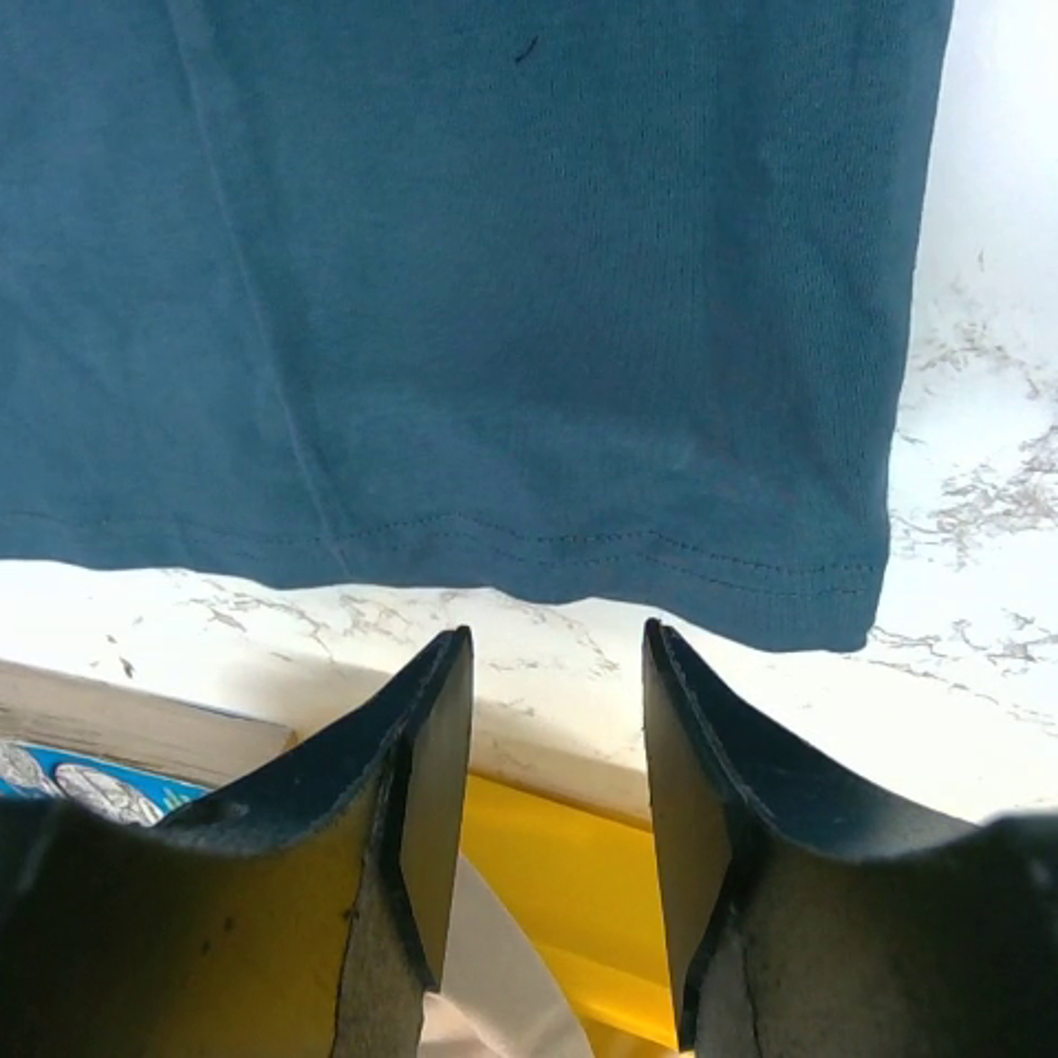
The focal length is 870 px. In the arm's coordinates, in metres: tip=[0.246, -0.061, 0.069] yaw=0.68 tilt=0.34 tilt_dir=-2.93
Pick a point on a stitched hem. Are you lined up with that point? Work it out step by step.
Stitched hem: at (505, 541)
Spot straight below the gripper: (633, 453)
Offset right in the image ≈ -0.029 m
Offset up in the image ≈ -0.029 m
Image right, in the arm's axes = (cos(yaw), sin(yaw)) = (cos(0.68), sin(0.68)) = (0.778, 0.629)
Image up, in the arm's axes = (-sin(yaw), cos(yaw)) = (-0.629, 0.778)
Move = offset right × image right + offset up × image up = -0.029 × (0.778, 0.629) + (-0.029) × (-0.629, 0.778) = (-0.004, -0.041) m
Goal = tip + move = (0.246, -0.061) + (-0.004, -0.041) = (0.242, -0.102) m
Distance to move = √((-0.004)² + (-0.041)²) = 0.041 m
Lined up (within 0.02 m)? 0.041 ≥ 0.02, so no
